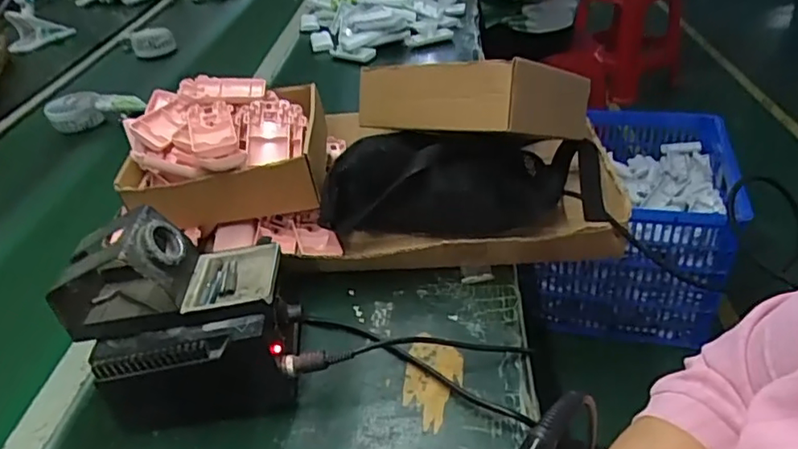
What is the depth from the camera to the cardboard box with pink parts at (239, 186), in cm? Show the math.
Opposite edges: (114, 189), (327, 141)
Actual size across the view ~ 25.7 cm
Apparent size = sqrt((327 - 114)**2 + (189 - 141)**2) = 218 px
Focal length ~ 570 px
Depth = focal length * actual size / apparent size = 570 * 25.7 / 218 = 67.2 cm
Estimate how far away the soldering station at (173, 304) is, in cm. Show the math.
Opposite edges: (51, 309), (299, 309)
Actual size across the view ~ 20.3 cm
Apparent size = 299 - 51 = 248 px
Depth = focal length * actual size / apparent size = 570 * 20.3 / 248 = 46.7 cm
